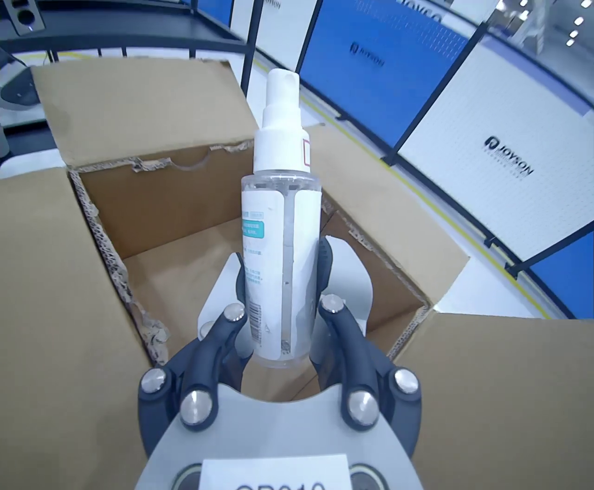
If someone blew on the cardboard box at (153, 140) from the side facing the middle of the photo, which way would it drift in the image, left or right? Left
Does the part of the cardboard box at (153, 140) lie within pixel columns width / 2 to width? No
